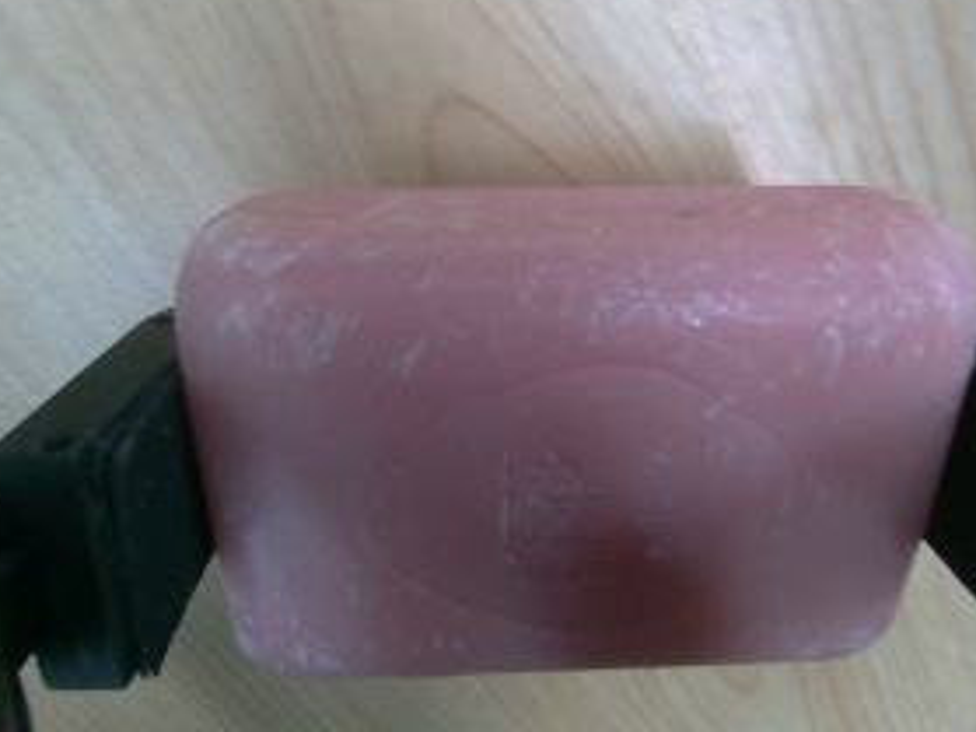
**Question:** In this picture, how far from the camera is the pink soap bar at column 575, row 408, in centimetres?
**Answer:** approx. 6.6 cm

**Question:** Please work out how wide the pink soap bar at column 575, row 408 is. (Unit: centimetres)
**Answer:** approx. 4.8 cm

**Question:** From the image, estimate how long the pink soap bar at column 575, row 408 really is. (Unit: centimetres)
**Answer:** approx. 6.9 cm

